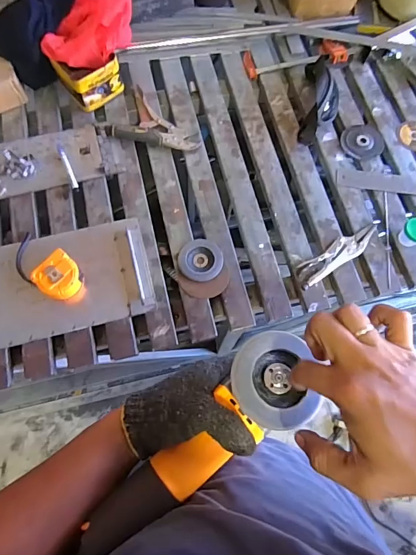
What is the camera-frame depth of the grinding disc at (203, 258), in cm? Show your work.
Edge pixels: (177, 260), (224, 260)
Real size parallel to the image plane: about 9.4 cm
Apparent size = 224 - 177 = 47 px
Focal length: about 380 px
Distance = focal length * real size / apparent size = 380 * 9.4 / 47 = 76.0 cm
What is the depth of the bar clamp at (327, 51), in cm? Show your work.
Edge pixels: (243, 65), (353, 53)
Real size parallel to the image plane: about 27.1 cm
Apparent size = sqrt((353 - 243)^2 + (65 - 53)^2) = 111 px
Distance = focal length * real size / apparent size = 380 * 27.1 / 111 = 92.8 cm
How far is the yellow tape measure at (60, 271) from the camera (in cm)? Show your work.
Edge pixels: (43, 261), (75, 296)
Real size parallel to the image plane: about 9.1 cm
Apparent size = sqrt((75 - 43)^2 + (296 - 261)^2) = 47 px
Distance = focal length * real size / apparent size = 380 * 9.1 / 47 = 73.6 cm
